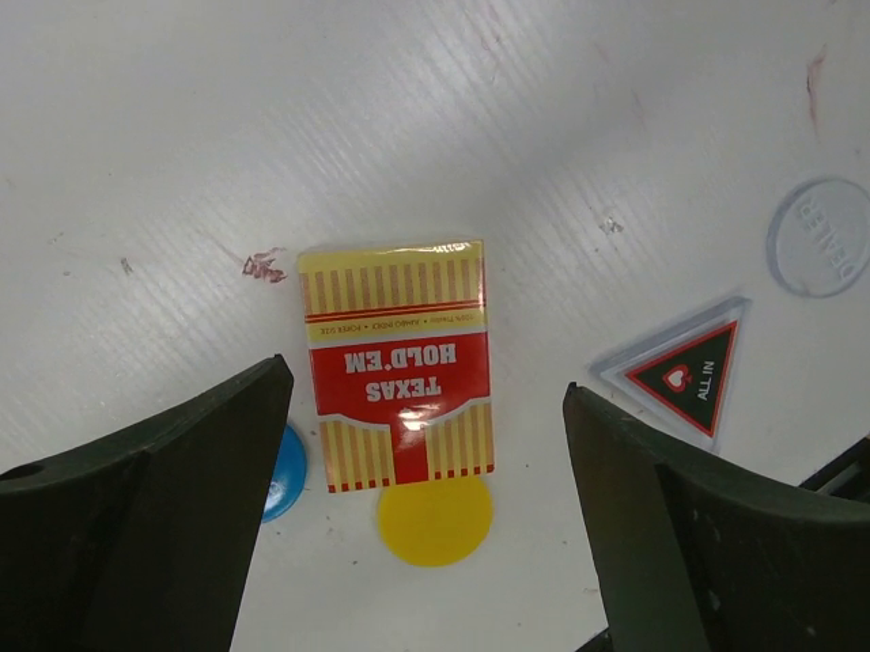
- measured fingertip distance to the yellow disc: 10.3 cm
